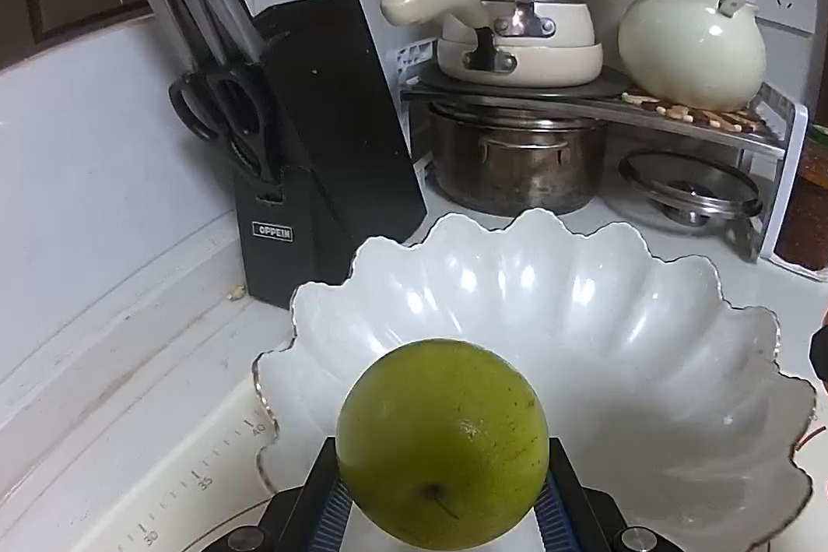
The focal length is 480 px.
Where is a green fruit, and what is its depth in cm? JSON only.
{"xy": [440, 439], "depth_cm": 8.9}
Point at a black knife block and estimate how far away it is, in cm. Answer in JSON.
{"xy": [349, 179], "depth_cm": 33.6}
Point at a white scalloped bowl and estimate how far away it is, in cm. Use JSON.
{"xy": [664, 394], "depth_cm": 27.5}
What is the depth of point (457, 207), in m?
0.509
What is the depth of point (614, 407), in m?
0.275
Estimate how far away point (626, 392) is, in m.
0.284
